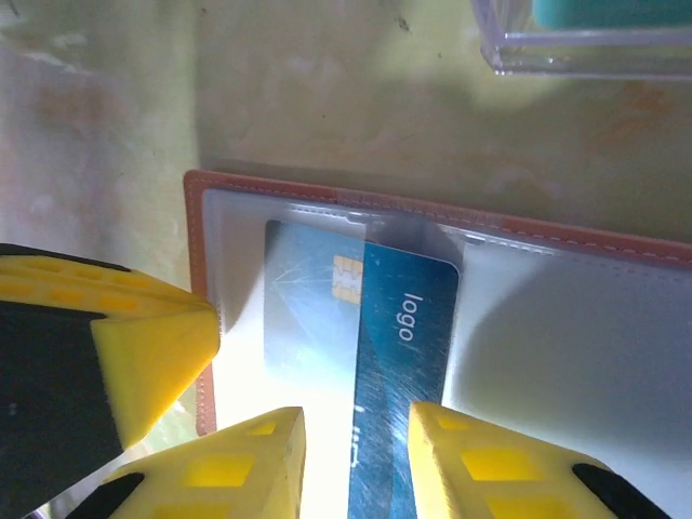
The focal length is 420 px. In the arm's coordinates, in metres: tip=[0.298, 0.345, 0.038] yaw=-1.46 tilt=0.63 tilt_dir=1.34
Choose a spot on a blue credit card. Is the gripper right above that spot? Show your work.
Blue credit card: at (409, 289)
Where the gripper would land: (389, 395)
Error right in the picture ≈ 0.003 m
Error up in the picture ≈ 0.028 m
Picture right, in the arm's axes = (cos(yaw), sin(yaw)) = (cos(-1.46), sin(-1.46)) = (0.111, -0.994)
Picture up, in the arm's axes = (-sin(yaw), cos(yaw)) = (0.994, 0.111)
Move = error right · picture right + error up · picture up = 0.003 · (0.111, -0.994) + 0.028 · (0.994, 0.111) = (0.028, 0.000) m
Goal = tip + move = (0.298, 0.345) + (0.028, 0.000) = (0.326, 0.345) m
Length of the move = √(0.028² + 0.000²) = 0.028 m
Lined up (within 0.02 m)? 0.028 ≥ 0.02, so no
